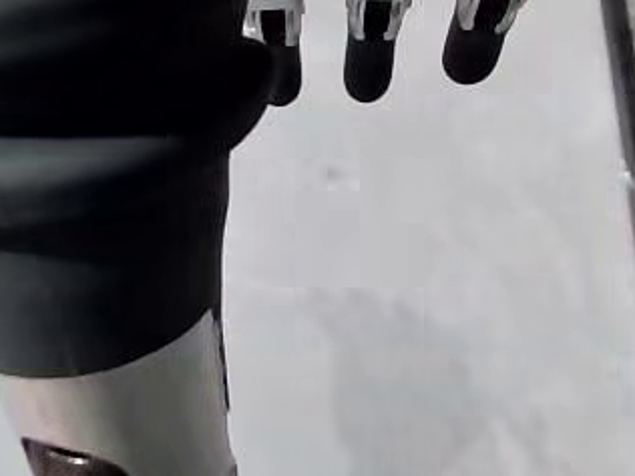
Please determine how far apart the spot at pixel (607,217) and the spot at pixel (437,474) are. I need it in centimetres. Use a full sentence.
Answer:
Measured point to point, the spot at pixel (607,217) and the spot at pixel (437,474) are 32.9 centimetres apart.
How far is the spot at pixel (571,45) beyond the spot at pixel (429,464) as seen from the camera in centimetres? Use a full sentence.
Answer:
From the camera, the spot at pixel (571,45) is more distant than the spot at pixel (429,464) by 23.2 centimetres.
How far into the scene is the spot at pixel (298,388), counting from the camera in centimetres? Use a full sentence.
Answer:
From the viewpoint of this photo, the spot at pixel (298,388) is 31.1 centimetres away.
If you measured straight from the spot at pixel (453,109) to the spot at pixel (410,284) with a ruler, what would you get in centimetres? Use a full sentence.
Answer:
The straight-line distance between the spot at pixel (453,109) and the spot at pixel (410,284) is 14.3 centimetres.
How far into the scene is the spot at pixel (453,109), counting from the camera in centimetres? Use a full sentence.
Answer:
Looking through the camera, the spot at pixel (453,109) is about 44.4 centimetres away.
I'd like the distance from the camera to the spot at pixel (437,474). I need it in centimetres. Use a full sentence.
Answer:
From where the picture was taken, the spot at pixel (437,474) is about 37.0 centimetres away.
